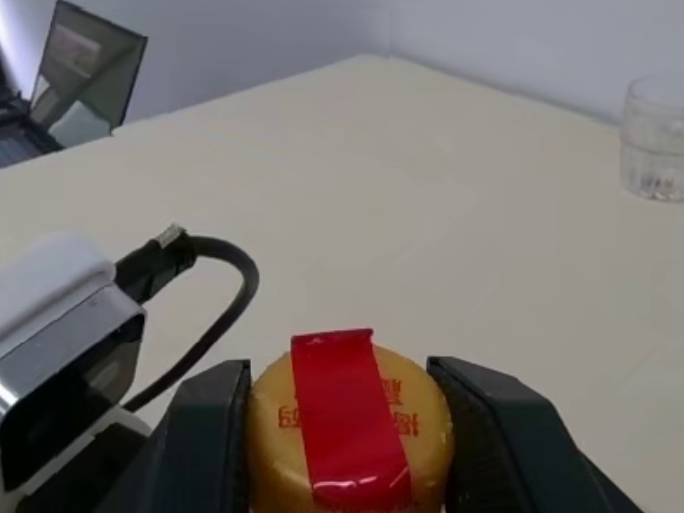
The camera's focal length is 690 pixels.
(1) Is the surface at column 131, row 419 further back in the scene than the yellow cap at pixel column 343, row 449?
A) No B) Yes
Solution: B)
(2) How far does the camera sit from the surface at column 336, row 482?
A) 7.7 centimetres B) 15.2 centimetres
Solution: A)
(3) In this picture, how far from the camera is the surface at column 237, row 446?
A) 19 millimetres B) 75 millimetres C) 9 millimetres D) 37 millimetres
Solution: B)
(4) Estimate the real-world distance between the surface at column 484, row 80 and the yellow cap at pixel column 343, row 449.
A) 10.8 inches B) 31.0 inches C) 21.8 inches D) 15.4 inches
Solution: B)
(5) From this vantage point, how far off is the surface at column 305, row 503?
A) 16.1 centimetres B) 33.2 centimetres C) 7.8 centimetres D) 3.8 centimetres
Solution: C)
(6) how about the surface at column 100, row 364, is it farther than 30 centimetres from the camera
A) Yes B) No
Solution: B)
